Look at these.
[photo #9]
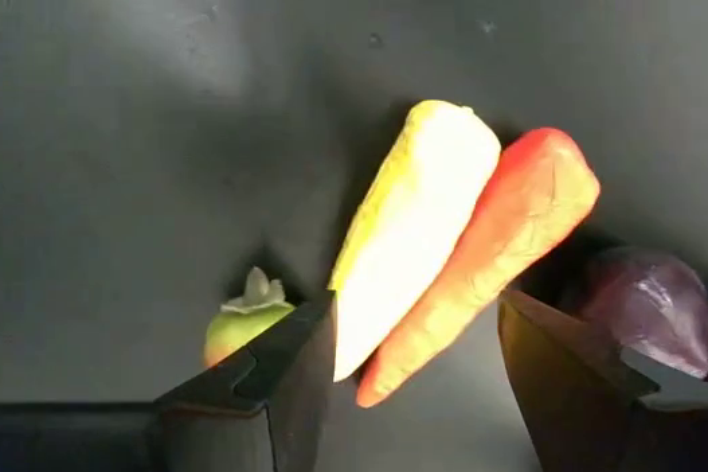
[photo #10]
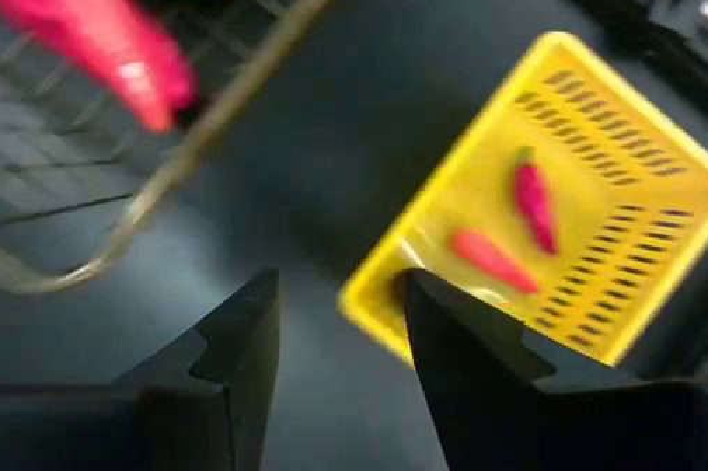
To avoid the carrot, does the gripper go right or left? left
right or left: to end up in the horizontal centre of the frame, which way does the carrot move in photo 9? left
